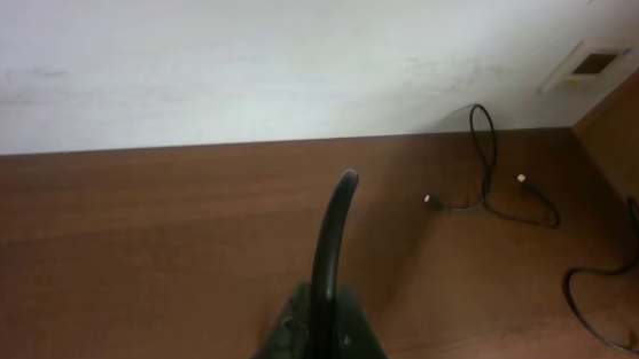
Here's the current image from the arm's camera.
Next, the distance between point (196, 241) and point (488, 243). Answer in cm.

52.6 cm

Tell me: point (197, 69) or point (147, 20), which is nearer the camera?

Point (147, 20)

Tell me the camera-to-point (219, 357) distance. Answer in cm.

51.2 cm

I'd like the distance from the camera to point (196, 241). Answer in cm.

59.2 cm

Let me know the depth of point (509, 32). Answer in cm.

61.1 cm

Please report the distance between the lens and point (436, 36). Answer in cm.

58.5 cm

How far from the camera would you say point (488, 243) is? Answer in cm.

70.1 cm

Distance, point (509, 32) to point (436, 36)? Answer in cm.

13.9 cm

